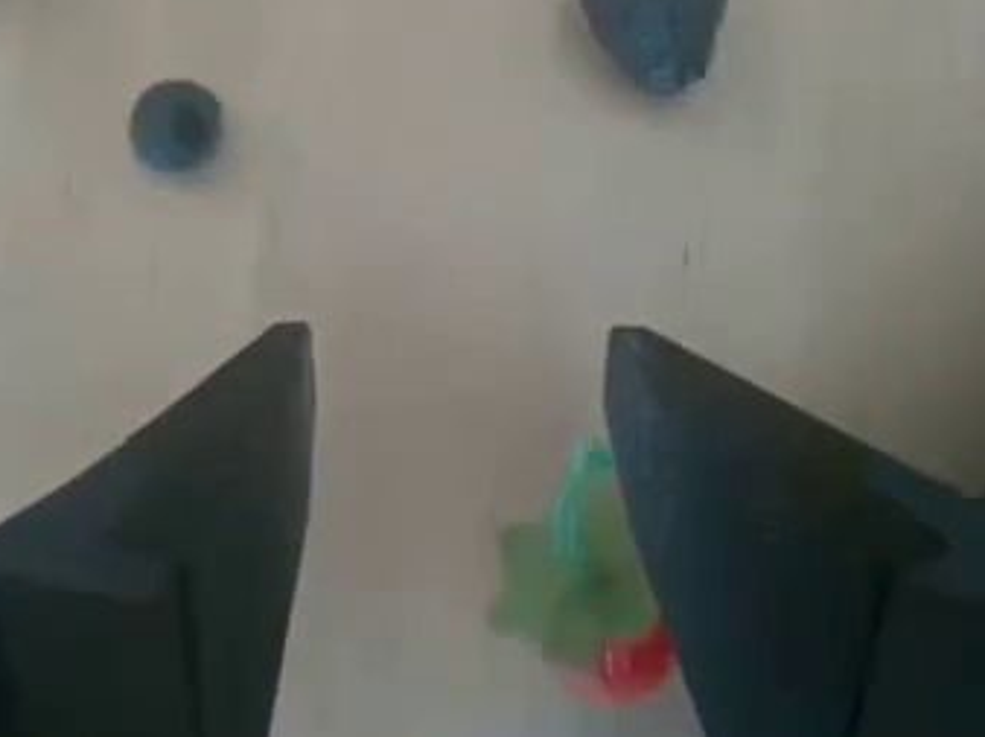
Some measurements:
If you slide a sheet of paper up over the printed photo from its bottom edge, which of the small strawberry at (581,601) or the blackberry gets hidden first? the small strawberry
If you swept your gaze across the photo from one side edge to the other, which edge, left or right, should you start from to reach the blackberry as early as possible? right
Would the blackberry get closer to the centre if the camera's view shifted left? no
